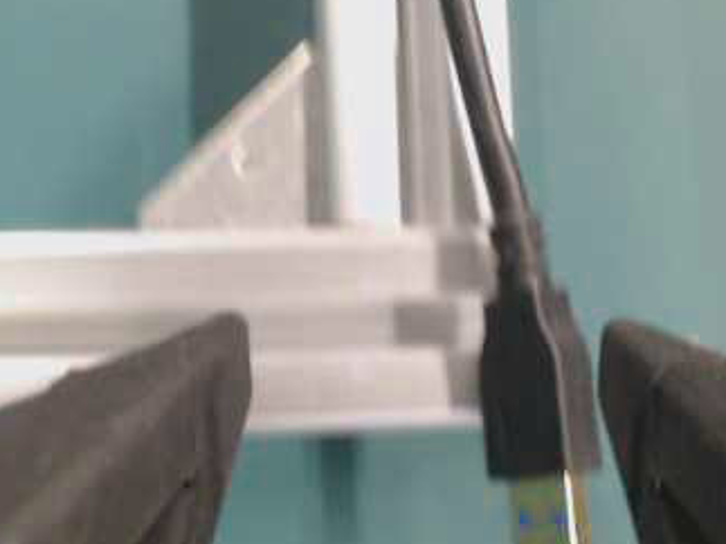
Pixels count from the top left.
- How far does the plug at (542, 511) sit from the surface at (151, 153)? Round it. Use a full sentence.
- The vector from the surface at (151, 153) to the plug at (542, 511) has a length of 9 cm.
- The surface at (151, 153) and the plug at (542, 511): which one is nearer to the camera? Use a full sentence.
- Comparing how far the surface at (151, 153) and the plug at (542, 511) are from the camera, the nearer is the plug at (542, 511).
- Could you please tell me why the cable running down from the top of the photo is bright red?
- The cable is actually black, not bright red.
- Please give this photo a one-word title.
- Connector
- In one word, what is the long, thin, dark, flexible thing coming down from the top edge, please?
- Cable
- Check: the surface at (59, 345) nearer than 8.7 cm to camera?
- no
